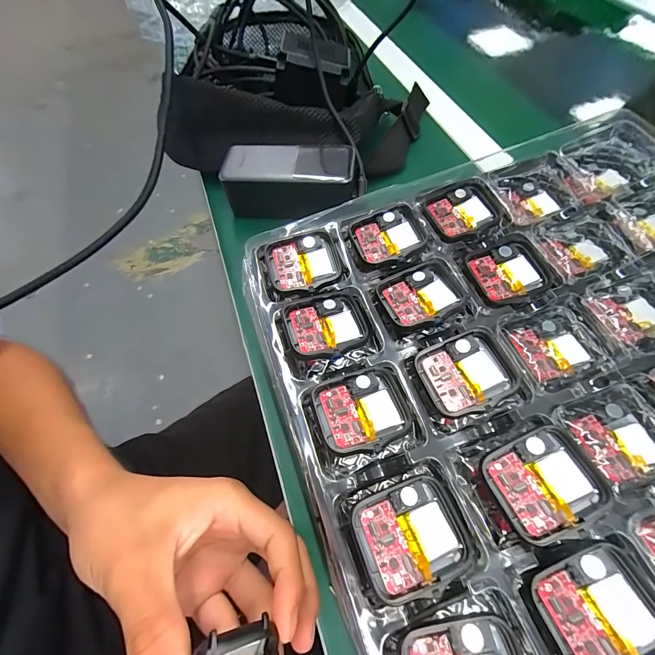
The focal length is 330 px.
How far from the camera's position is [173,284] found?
3.797ft

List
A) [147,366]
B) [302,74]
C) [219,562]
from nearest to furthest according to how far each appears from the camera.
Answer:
[219,562] → [302,74] → [147,366]

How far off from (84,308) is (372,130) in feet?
3.62

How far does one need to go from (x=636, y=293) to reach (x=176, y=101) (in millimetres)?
423

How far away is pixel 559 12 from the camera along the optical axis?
2.196 feet

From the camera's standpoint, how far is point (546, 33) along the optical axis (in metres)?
0.71

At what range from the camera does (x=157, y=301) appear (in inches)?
44.76

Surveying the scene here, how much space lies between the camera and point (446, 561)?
0.13 meters

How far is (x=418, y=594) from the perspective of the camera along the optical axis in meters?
0.12

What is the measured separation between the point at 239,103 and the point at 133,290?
0.99 m

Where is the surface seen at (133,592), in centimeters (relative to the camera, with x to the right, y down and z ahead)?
(-8.7, 11.9, 14.6)

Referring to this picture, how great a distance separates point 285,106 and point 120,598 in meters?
0.41

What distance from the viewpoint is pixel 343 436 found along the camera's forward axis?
0.15m

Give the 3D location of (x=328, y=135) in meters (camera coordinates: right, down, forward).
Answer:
(0.001, -0.207, 0.353)

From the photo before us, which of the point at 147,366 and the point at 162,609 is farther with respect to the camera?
the point at 147,366

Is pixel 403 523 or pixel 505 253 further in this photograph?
pixel 505 253

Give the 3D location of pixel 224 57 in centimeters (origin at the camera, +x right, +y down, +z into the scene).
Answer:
(-11.1, -29.0, 35.1)

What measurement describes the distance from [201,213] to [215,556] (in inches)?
51.21

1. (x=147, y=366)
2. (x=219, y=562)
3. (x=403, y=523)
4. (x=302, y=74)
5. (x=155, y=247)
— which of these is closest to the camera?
(x=403, y=523)

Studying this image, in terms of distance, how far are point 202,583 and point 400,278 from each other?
212mm

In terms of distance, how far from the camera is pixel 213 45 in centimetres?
34.3

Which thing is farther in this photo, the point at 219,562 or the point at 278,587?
the point at 219,562

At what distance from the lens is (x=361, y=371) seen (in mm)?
167
